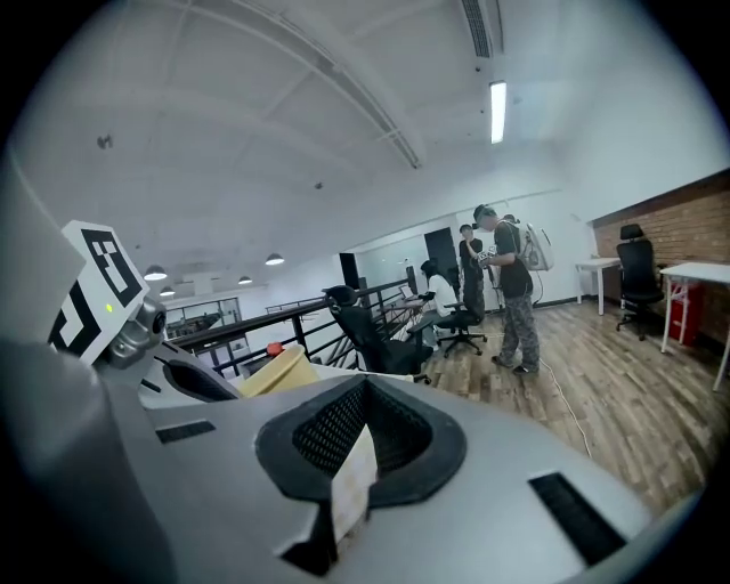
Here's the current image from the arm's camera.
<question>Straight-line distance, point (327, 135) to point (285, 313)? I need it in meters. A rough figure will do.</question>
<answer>Best guess: 2.93 m.</answer>
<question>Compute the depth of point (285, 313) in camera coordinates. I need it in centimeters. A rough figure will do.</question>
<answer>125 cm, roughly.</answer>
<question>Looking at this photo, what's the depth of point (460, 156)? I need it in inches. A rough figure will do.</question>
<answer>Its depth is about 111 in.</answer>
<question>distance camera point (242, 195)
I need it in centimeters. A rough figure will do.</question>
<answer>It's 297 cm away.</answer>
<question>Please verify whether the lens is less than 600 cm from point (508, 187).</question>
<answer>Yes.</answer>
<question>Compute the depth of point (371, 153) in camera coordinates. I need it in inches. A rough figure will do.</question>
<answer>Maybe 114 in.</answer>
